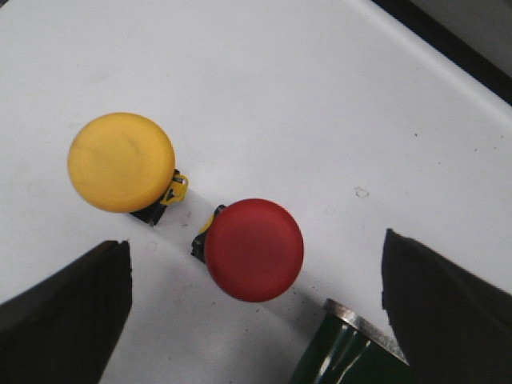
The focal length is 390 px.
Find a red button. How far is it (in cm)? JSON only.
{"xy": [254, 250], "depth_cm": 14.9}
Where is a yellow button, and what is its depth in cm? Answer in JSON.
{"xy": [122, 162], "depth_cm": 14.8}
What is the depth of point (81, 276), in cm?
8.8
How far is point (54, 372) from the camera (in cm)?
7.6
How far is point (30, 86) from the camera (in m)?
0.221
